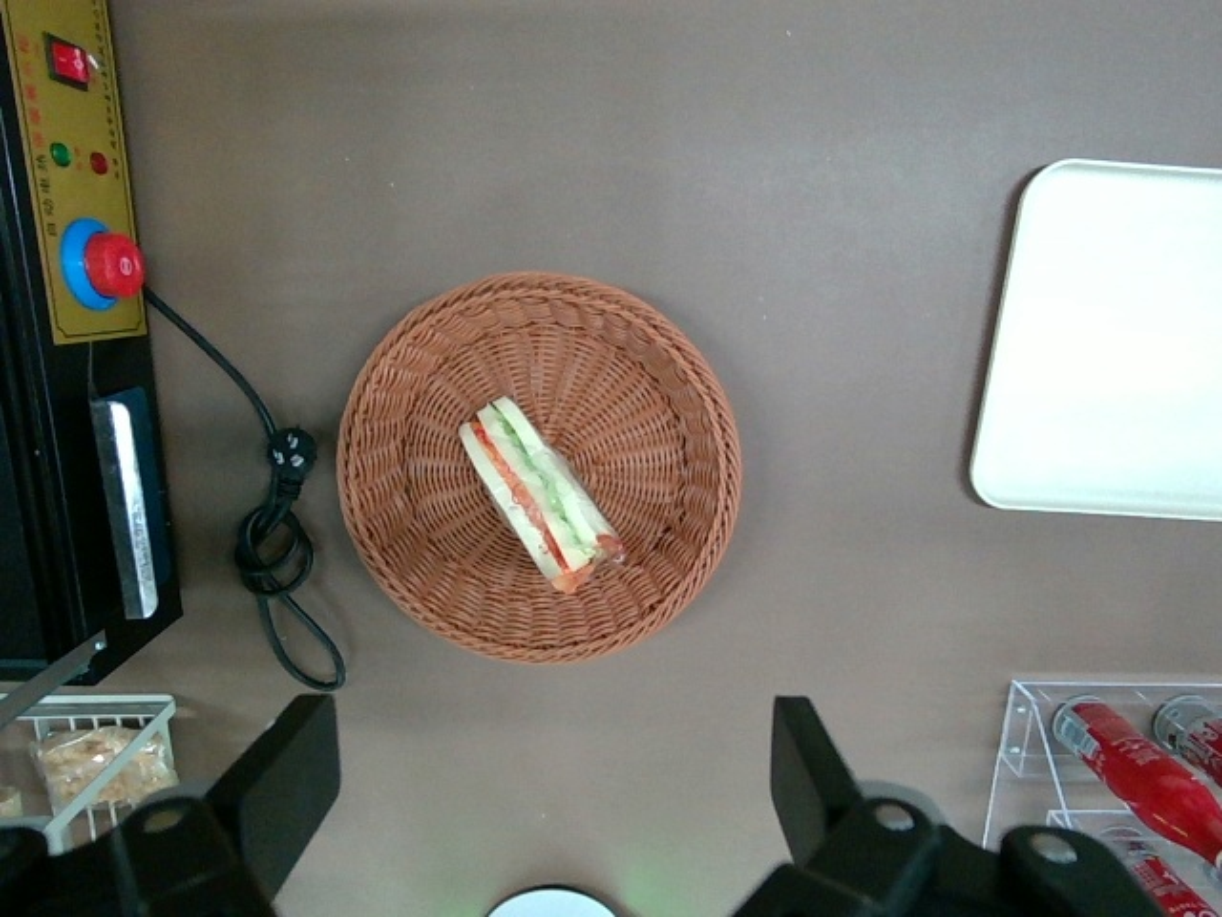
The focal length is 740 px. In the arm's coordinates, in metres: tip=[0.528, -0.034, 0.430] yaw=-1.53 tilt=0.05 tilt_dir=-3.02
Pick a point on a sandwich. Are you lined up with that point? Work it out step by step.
Sandwich: pixel (541, 493)
Spot straight below the gripper: (594, 419)
Error right in the picture: about -0.036 m
Error up in the picture: about -0.040 m
Picture right, in the arm's axes = (cos(yaw), sin(yaw)) = (cos(-1.53), sin(-1.53)) = (0.041, -0.999)
Picture up, in the arm's axes = (-sin(yaw), cos(yaw)) = (0.999, 0.041)
Move = error right * picture right + error up * picture up = -0.036 * (0.041, -0.999) + (-0.040) * (0.999, 0.041) = (-0.041, 0.034) m
New position = tip + move = (0.528, -0.034) + (-0.041, 0.034) = (0.487, 0.000) m
Distance to move = sqrt((-0.041)^2 + 0.034^2) = 0.053 m
Lined up (within 0.02 m)? 0.053 >= 0.02, so no
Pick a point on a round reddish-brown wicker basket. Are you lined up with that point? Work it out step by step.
Round reddish-brown wicker basket: pixel (411, 554)
Spot straight below the gripper: (594, 419)
Error right in the picture: about -0.144 m
Error up in the picture: about -0.103 m
Picture right, in the arm's axes = (cos(yaw), sin(yaw)) = (cos(-1.53), sin(-1.53)) = (0.041, -0.999)
Picture up, in the arm's axes = (-sin(yaw), cos(yaw)) = (0.999, 0.041)
Move = error right * picture right + error up * picture up = -0.144 * (0.041, -0.999) + (-0.103) * (0.999, 0.041) = (-0.109, 0.140) m
New position = tip + move = (0.528, -0.034) + (-0.109, 0.140) = (0.419, 0.106) m
Distance to move = sqrt((-0.109)^2 + 0.140^2) = 0.177 m
Lined up (within 0.02 m)? 0.177 >= 0.02, so no
